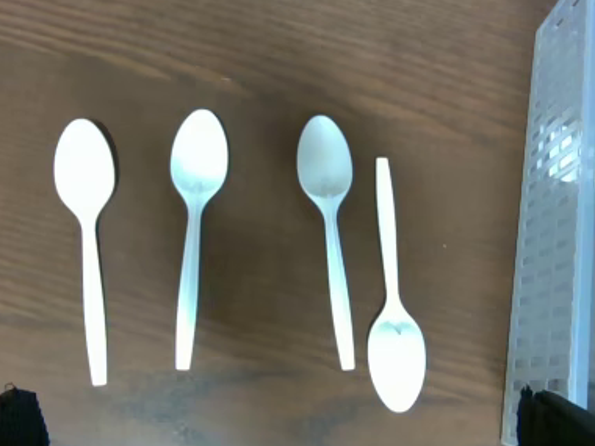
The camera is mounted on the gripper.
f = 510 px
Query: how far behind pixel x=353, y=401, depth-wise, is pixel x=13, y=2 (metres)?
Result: 0.050 m
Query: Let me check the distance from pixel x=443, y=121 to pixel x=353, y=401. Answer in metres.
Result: 0.210 m
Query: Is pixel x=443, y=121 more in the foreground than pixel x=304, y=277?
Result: nope
